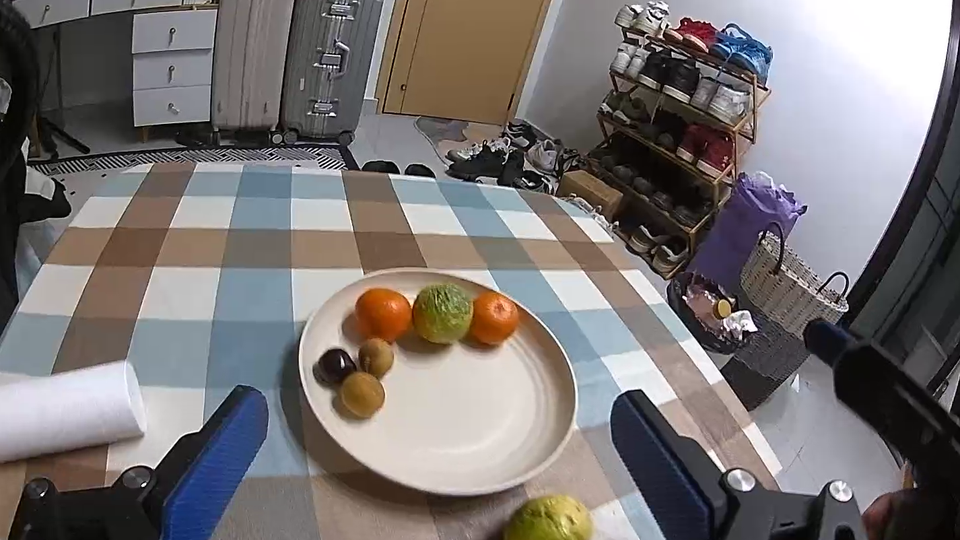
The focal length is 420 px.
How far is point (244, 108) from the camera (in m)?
1.56
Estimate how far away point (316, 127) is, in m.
1.74
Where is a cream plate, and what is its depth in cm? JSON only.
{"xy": [469, 433], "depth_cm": 29.1}
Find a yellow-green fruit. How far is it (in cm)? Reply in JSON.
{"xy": [548, 533], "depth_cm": 19.3}
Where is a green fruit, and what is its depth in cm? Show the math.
Position in the image: (441, 313)
Endpoints: (442, 283), (442, 345)
Size in the image = 345 − 283 = 62 px
Actual size ≈ 5.1 cm
Depth = focal length × actual size / size in the image = 420 × 5.1 / 62 = 34.5 cm
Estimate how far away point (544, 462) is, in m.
0.25
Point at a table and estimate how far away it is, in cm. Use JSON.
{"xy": [192, 278], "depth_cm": 34.4}
